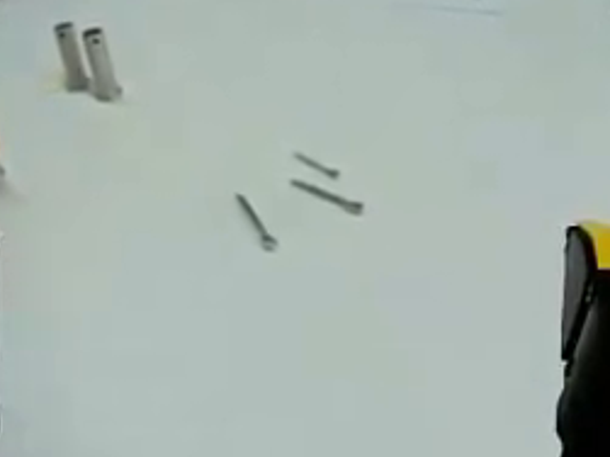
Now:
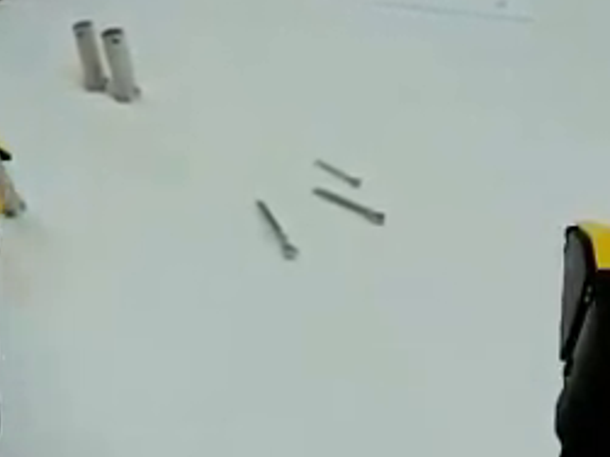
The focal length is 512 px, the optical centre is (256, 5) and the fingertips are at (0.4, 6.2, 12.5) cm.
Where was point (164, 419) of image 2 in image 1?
[153, 412]
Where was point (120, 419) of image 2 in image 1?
[111, 413]
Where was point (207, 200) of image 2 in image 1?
[189, 197]
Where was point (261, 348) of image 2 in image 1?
[245, 341]
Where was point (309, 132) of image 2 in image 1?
[289, 126]
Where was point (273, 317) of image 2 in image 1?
[256, 309]
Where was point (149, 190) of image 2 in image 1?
[131, 186]
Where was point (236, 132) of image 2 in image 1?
[216, 128]
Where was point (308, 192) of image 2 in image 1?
[286, 184]
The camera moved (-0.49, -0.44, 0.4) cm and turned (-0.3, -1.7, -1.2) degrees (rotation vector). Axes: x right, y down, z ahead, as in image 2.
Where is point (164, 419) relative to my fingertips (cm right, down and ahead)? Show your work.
Same point in image 1: (153, 412)
Lens distortion: too large to triangulate
Depth by eye ≈ 17.2 cm
Right of the camera ≈ -4.2 cm
Down from the camera ≈ 18.7 cm
From the fingertips = (right, down, depth) − fingertips = (-4.2, 18.7, 17.2) − (0.4, 6.2, 12.5) = (-4.6, 12.5, 4.7) cm
Would the fingertips close on that exact spot? no
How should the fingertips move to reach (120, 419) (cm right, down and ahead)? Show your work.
Same point in image 1: (111, 413)
Lens distortion: too large to triangulate
Depth by eye ≈ 17.1 cm
Right of the camera ≈ -6.2 cm
Down from the camera ≈ 19.0 cm
From the fingertips = (right, down, depth) − fingertips = (-6.2, 19.0, 17.1) − (0.4, 6.2, 12.5) = (-6.6, 12.8, 4.6) cm
Would the fingertips close on that exact spot? no
